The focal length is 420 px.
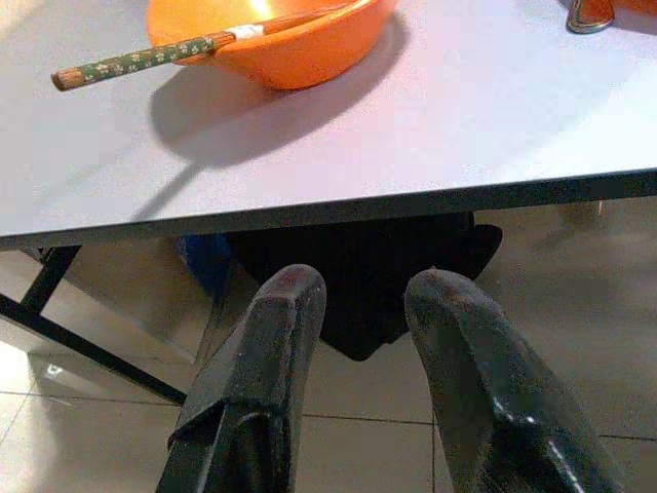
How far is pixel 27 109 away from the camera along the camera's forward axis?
41.0 centimetres

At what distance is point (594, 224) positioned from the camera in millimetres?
868

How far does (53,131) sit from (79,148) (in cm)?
6.1

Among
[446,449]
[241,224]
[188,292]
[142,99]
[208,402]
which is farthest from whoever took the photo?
[188,292]

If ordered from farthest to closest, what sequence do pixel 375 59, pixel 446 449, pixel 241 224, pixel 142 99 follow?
pixel 142 99 > pixel 375 59 > pixel 241 224 > pixel 446 449

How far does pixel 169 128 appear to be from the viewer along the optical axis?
29.3 cm

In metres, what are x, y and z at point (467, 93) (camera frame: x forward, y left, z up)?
(0.218, -0.072, 0.082)

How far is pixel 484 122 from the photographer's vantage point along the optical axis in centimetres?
20.2

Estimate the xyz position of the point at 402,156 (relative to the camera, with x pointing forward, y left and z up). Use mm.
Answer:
(205, -35, 45)

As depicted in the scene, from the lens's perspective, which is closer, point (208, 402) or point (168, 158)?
point (208, 402)

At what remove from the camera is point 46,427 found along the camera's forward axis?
998 mm

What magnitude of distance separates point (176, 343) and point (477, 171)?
2.893ft

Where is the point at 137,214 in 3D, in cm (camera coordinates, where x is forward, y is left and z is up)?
(24.4, 11.8, 2.0)

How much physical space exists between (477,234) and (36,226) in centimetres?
72.4

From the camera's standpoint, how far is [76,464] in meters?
0.901

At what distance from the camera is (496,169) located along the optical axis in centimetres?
18.2

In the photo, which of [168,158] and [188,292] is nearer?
[168,158]

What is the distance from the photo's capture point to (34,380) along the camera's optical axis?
3.662ft

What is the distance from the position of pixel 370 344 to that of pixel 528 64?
0.695 meters

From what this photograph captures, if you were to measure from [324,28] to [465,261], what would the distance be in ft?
2.162

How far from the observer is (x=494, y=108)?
20.5 cm

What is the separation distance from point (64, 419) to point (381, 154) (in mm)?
1142

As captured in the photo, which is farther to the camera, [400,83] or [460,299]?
[400,83]
